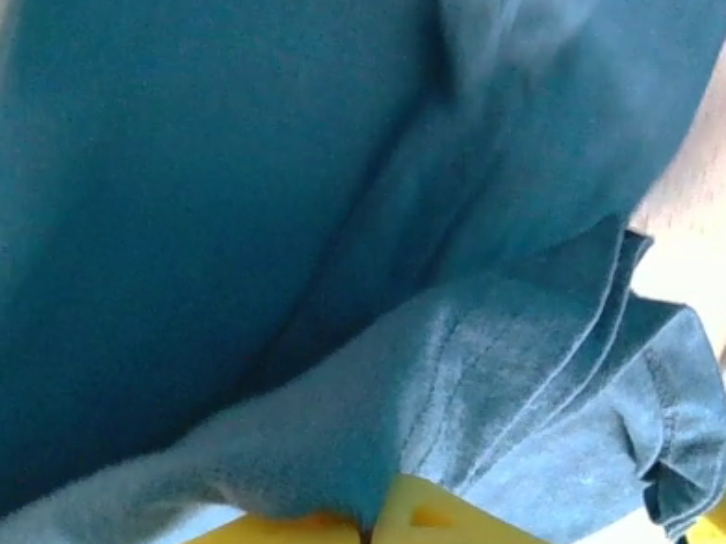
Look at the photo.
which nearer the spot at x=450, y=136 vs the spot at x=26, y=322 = The spot at x=26, y=322.
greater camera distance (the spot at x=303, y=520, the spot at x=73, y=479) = The spot at x=73, y=479.
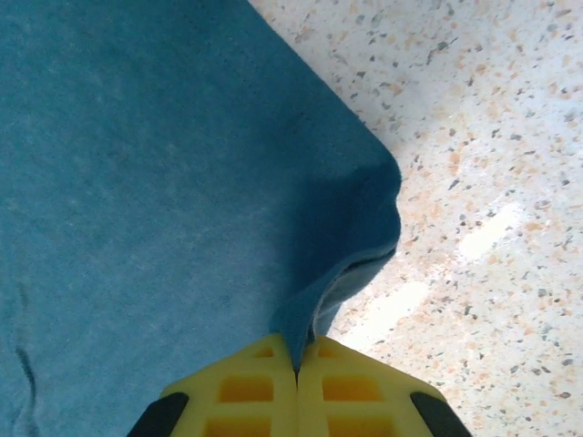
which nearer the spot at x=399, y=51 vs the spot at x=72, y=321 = The spot at x=399, y=51.
